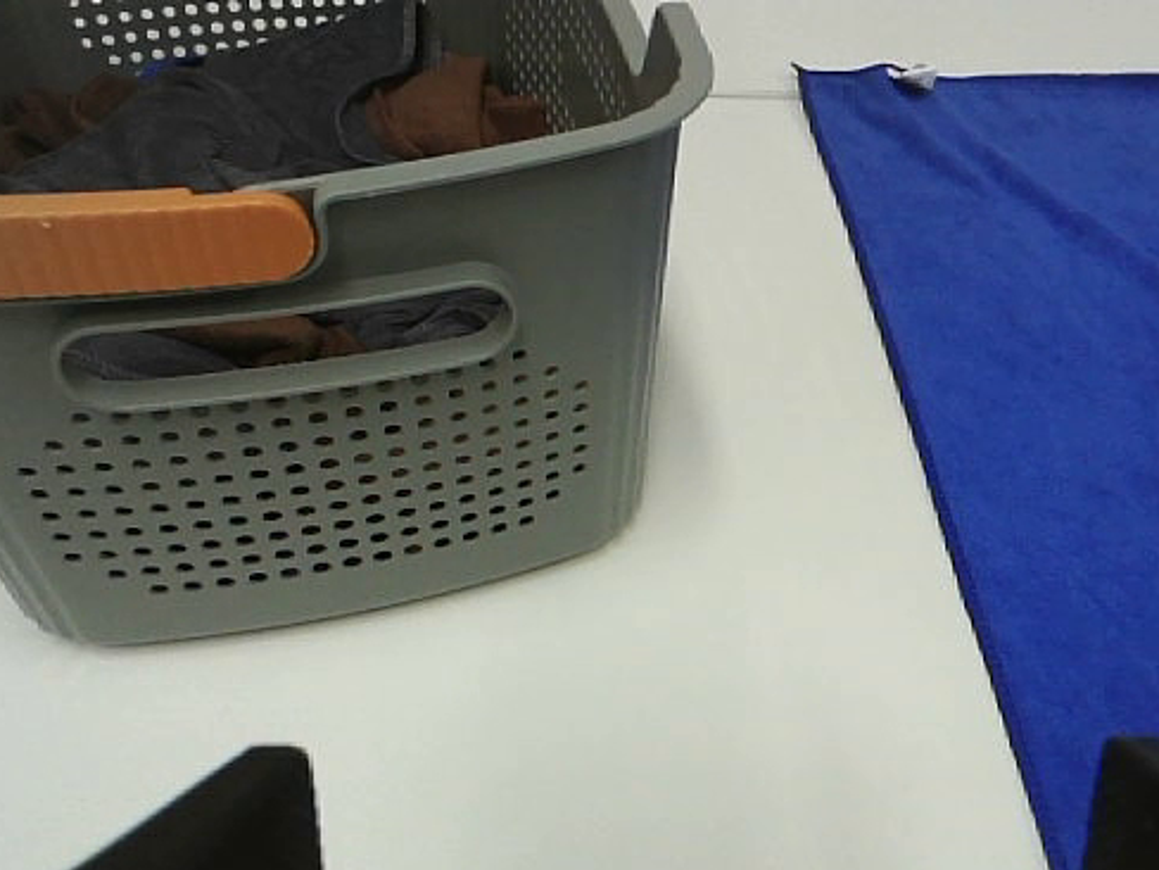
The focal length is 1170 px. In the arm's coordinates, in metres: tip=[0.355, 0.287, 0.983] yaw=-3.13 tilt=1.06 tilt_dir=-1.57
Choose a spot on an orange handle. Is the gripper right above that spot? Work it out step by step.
Orange handle: at (127, 241)
Spot straight below the gripper: below the picture
Offset right in the picture ≈ -0.132 m
Offset up in the picture ≈ 0.176 m
Picture right, in the arm's axes = (cos(yaw), sin(yaw)) = (cos(-3.13), sin(-3.13)) = (-1.000, -0.012)
Picture up, in the arm's axes = (-sin(yaw), cos(yaw)) = (0.012, -1.000)
Move = offset right × picture right + offset up × picture up = -0.132 × (-1.000, -0.012) + 0.176 × (0.012, -1.000) = (0.134, -0.174) m
Target = tip + move = (0.355, 0.287) + (0.134, -0.174) = (0.489, 0.113) m
Distance to move = √(0.134² + (-0.174)²) = 0.220 m
Lined up (within 0.02 m)? 0.220 ≥ 0.02, so no
